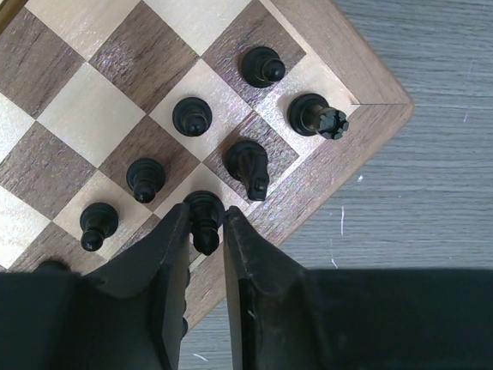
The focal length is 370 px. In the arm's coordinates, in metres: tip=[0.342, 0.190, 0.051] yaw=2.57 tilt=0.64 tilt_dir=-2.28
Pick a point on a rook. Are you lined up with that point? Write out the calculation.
Rook: pixel (318, 116)
Spot straight below the gripper: (204, 213)
Offset right in the image ≈ 0.040 m
Offset up in the image ≈ 0.040 m
Image right, in the arm's axes = (cos(yaw), sin(yaw)) = (cos(2.57), sin(2.57)) = (-0.841, 0.541)
Image up, in the arm's axes = (-sin(yaw), cos(yaw)) = (-0.541, -0.841)
Move = offset right * image right + offset up * image up = 0.040 * (-0.841, 0.541) + 0.040 * (-0.541, -0.841) = (-0.055, -0.012) m
Goal = tip + move = (0.342, 0.190) + (-0.055, -0.012) = (0.287, 0.178) m
Distance to move = sqrt((-0.055)^2 + (-0.012)^2) = 0.056 m
Lined up (within 0.02 m)? 0.056 >= 0.02, so no
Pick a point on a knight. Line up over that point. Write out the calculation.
Knight: pixel (249, 166)
Spot straight below the gripper: (204, 213)
Offset right in the image ≈ 0.016 m
Offset up in the image ≈ 0.021 m
Image right, in the arm's axes = (cos(yaw), sin(yaw)) = (cos(2.57), sin(2.57)) = (-0.841, 0.541)
Image up, in the arm's axes = (-sin(yaw), cos(yaw)) = (-0.541, -0.841)
Move = offset right * image right + offset up * image up = 0.016 * (-0.841, 0.541) + 0.021 * (-0.541, -0.841) = (-0.025, -0.009) m
Goal = tip + move = (0.342, 0.190) + (-0.025, -0.009) = (0.317, 0.181) m
Distance to move = sqrt((-0.025)^2 + (-0.009)^2) = 0.027 m
Lined up to begin with (within 0.02 m)? 0.027 >= 0.02, so no
